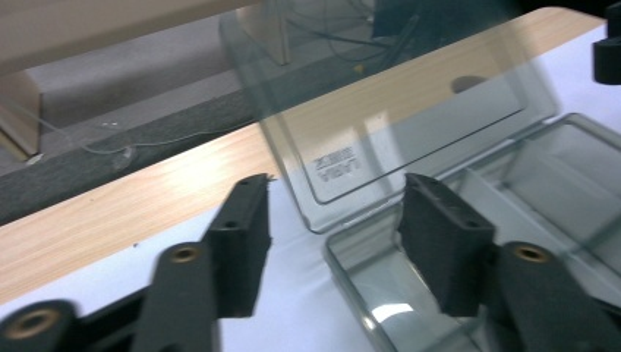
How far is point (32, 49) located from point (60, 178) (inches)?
18.7 in
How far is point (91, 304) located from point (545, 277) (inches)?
9.2 in
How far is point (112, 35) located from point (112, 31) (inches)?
0.7 in
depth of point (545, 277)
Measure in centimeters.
5.8 cm
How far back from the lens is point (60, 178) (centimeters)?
121.5 cm
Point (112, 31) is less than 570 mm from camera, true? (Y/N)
N
